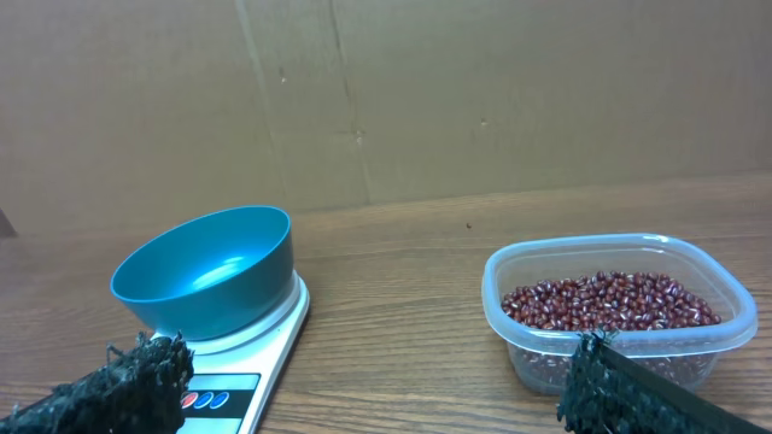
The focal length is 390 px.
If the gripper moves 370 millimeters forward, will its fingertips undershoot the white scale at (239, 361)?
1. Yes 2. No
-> 2.
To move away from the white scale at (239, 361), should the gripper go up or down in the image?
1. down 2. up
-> 2.
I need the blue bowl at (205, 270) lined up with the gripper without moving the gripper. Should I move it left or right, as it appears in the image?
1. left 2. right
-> 2.
